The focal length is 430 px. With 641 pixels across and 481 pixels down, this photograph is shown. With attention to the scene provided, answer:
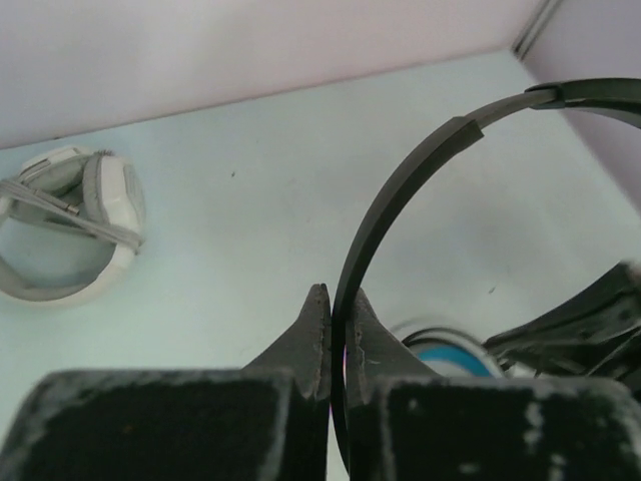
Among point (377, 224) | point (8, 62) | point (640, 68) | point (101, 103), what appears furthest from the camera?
point (640, 68)

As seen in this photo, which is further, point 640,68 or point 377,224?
point 640,68

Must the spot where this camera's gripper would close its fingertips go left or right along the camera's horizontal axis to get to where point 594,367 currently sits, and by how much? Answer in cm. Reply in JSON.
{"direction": "right", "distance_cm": 21.2}

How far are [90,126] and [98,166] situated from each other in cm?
17.6

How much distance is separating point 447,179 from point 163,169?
1.482 feet

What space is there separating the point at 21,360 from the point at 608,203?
92.2 centimetres

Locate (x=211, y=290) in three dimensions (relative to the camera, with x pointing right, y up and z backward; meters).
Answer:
(-0.143, -0.066, -0.579)

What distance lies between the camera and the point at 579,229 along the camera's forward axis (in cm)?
71.2

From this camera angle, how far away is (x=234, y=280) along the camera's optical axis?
589 millimetres

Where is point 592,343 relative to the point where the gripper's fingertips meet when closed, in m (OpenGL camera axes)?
(0.203, -0.061, -0.168)

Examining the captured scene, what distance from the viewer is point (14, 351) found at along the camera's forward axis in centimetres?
51.5

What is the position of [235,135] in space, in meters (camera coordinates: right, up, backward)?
(-0.134, 0.167, -0.698)

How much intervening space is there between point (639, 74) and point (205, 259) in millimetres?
795

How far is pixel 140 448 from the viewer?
3.2 cm

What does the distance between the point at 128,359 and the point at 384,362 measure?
52.1cm

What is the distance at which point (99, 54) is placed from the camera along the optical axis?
0.57m

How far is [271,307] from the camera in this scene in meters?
0.58

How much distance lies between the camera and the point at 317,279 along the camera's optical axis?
606 millimetres

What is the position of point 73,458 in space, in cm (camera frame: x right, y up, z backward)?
(-1.7, -1.5, -3.1)

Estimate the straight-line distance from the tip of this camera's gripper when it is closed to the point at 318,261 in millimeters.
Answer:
471

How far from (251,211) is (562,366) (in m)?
0.45

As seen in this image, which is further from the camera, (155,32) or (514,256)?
(514,256)

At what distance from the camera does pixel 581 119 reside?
833mm

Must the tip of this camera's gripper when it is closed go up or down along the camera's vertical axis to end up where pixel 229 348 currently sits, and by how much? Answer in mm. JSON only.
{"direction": "down", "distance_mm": 117}

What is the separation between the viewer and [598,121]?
0.80 metres

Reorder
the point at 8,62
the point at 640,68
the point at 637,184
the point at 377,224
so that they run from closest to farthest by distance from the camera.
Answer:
1. the point at 377,224
2. the point at 8,62
3. the point at 640,68
4. the point at 637,184

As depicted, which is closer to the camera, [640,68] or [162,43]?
[162,43]
